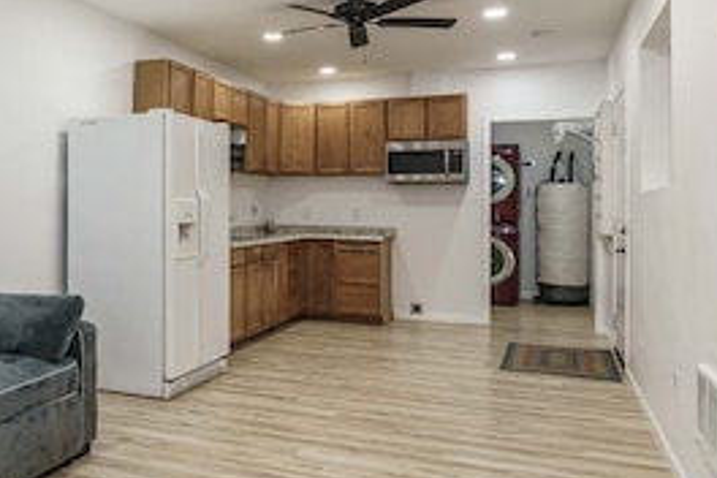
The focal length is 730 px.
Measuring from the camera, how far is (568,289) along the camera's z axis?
9.35 m

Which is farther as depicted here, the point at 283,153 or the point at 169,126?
the point at 283,153

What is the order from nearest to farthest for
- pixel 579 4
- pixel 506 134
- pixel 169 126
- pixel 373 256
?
pixel 169 126, pixel 579 4, pixel 373 256, pixel 506 134

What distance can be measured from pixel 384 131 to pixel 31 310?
527cm

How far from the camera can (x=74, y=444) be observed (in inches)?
126

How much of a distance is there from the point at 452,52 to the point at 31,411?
534cm

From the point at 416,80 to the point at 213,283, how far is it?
4.01 m

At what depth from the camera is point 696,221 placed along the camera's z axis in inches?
127

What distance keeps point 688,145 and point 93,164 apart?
319 centimetres

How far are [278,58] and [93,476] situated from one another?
193 inches

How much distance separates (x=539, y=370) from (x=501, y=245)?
12.7ft

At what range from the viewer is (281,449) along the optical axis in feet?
12.1

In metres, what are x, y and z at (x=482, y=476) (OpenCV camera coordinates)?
(0.51, 1.06, 3.53)

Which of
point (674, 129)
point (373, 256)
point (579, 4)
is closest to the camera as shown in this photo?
point (674, 129)

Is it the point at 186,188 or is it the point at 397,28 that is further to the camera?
the point at 397,28

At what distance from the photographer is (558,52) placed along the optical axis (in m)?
7.34

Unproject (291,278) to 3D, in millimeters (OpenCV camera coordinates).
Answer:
(-717, 390, 7368)

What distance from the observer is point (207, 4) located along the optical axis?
5128 mm

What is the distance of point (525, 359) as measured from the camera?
616 cm

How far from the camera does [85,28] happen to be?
492 cm

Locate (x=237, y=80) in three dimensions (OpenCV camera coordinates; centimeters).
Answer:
(-135, -172, 784)

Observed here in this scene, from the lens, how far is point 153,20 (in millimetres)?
5518
